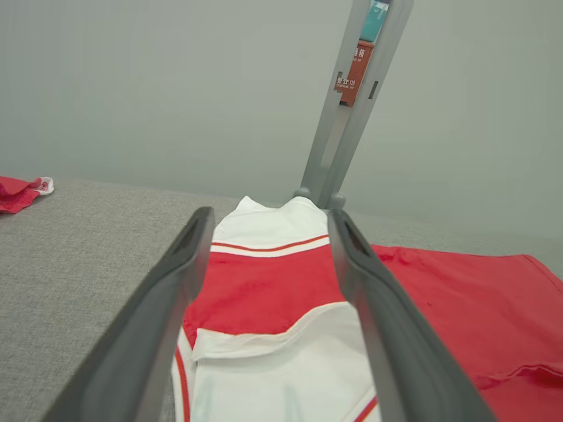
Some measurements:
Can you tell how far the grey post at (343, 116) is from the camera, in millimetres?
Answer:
599
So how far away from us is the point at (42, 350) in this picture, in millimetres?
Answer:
161
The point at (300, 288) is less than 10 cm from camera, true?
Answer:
No.
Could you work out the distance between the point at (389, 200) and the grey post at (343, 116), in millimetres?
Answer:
258
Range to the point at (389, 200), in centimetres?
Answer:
73.2
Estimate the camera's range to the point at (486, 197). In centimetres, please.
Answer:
77.1
